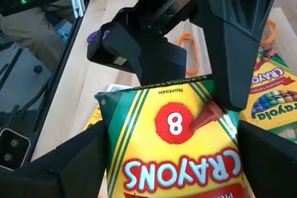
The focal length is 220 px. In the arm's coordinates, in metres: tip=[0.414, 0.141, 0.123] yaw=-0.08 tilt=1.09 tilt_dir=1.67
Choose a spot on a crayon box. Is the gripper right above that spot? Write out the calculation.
Crayon box: at (174, 141)
Going straight down, the gripper lands at: (176, 127)
Offset right in the picture ≈ 0.001 m
Offset up in the picture ≈ -0.014 m
Picture right, in the arm's axes = (cos(yaw), sin(yaw)) = (cos(-0.08), sin(-0.08)) = (0.997, -0.080)
Picture up, in the arm's axes = (-sin(yaw), cos(yaw)) = (0.080, 0.997)
Move = offset right × picture right + offset up × picture up = 0.001 × (0.997, -0.080) + (-0.014) × (0.080, 0.997) = (0.000, -0.014) m
New position = tip + move = (0.414, 0.141) + (0.000, -0.014) = (0.414, 0.127) m
Length of the move = √(0.000² + (-0.014)²) = 0.014 m
Lined up (within 0.02 m)? 0.014 < 0.02, so yes
